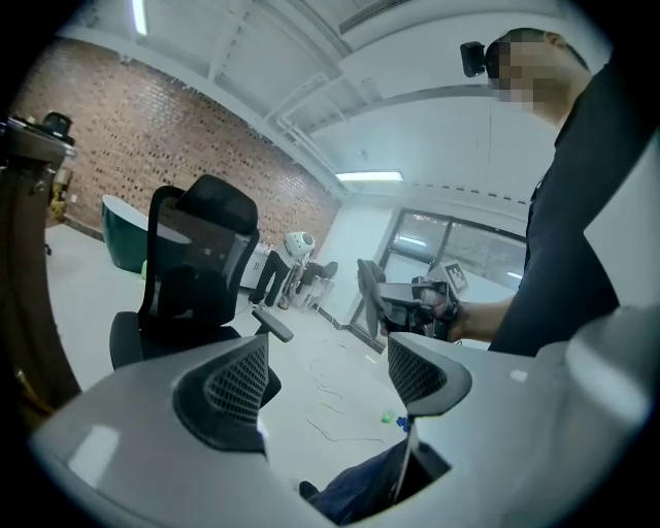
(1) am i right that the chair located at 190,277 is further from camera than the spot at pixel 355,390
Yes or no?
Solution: No
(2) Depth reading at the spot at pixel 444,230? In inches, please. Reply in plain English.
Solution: I'd say 92.2 inches.
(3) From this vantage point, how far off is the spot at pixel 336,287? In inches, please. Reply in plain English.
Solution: 119.4 inches from the camera.
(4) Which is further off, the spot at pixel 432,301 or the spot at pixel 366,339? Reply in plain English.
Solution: My answer is the spot at pixel 366,339.
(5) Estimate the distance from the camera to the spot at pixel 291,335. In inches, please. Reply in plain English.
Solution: The spot at pixel 291,335 sits about 24.8 inches away.
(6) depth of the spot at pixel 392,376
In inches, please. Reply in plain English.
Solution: Estimated at 3.1 inches.
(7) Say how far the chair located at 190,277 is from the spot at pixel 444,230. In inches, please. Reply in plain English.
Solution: They're about 127.1 inches apart.
